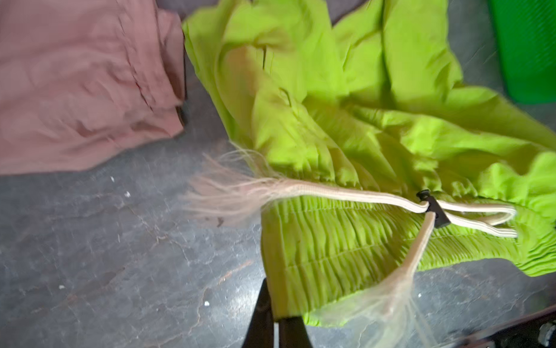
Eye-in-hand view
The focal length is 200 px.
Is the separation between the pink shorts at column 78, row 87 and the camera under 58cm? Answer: Yes
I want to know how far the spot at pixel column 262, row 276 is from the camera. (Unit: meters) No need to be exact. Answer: ~0.30m
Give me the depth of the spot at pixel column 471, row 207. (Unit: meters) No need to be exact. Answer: ~0.19m
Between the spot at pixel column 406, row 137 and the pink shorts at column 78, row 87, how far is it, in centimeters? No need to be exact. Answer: ~40cm
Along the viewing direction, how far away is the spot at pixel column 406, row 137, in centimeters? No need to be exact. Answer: ~24cm
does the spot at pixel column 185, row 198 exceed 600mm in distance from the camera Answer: No
